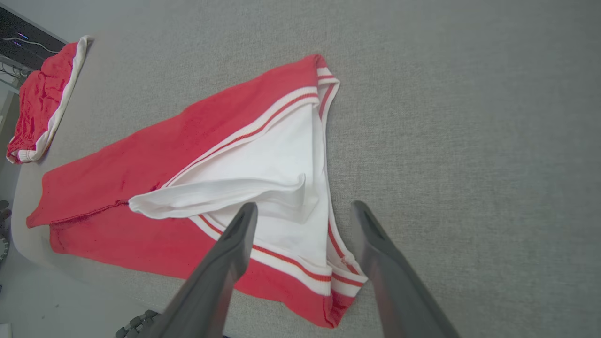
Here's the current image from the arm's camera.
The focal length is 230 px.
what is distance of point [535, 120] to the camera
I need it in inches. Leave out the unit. 4.8
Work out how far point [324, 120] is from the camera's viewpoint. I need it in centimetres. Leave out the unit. 16.7
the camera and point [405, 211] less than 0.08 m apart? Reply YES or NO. NO
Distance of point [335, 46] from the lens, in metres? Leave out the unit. 0.178
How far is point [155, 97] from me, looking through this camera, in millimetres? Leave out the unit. 260
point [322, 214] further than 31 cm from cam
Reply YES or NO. NO
